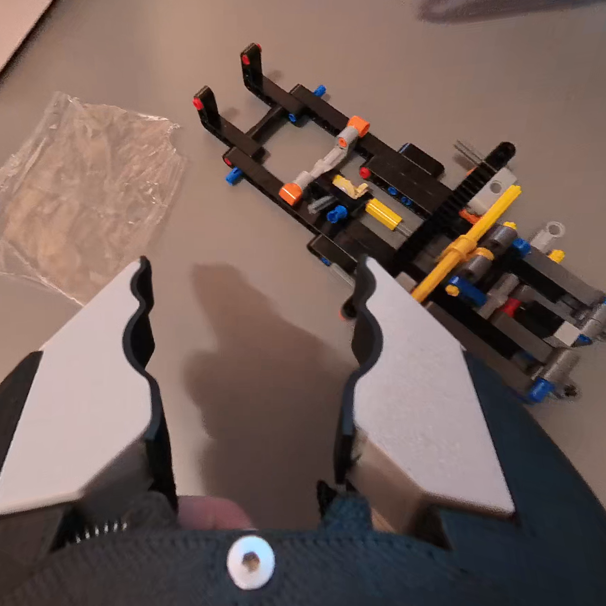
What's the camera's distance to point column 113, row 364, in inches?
~3.2 in
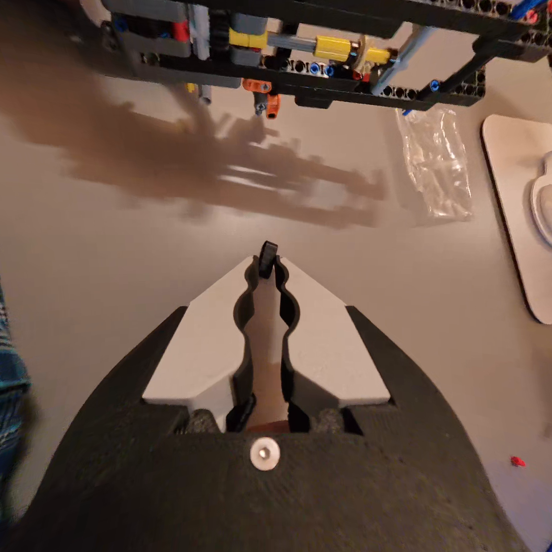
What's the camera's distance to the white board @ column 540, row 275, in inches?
~10.5 in
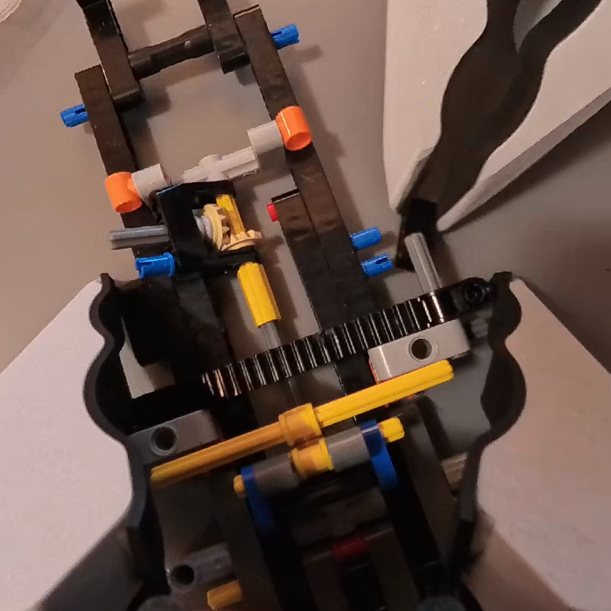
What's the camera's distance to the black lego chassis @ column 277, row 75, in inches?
~5.9 in
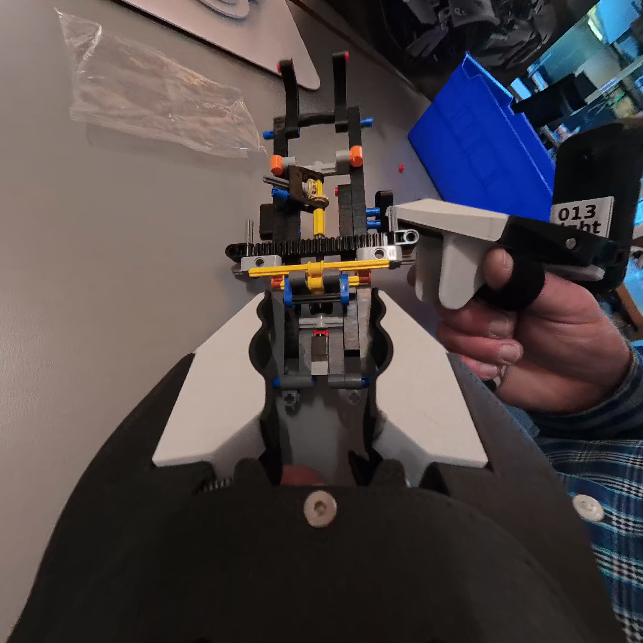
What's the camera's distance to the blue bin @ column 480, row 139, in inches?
~13.2 in
